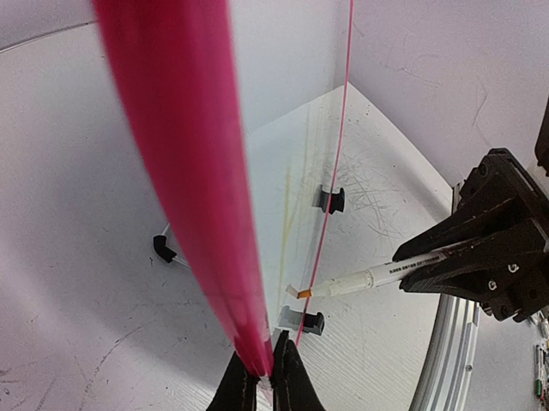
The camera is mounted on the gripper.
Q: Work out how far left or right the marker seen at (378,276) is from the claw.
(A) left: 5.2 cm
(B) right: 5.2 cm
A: (B)
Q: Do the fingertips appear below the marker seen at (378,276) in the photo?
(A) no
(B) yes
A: (B)
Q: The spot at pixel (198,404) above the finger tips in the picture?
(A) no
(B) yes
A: (A)
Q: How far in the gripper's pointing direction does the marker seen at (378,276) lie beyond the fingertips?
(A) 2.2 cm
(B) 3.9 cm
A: (B)
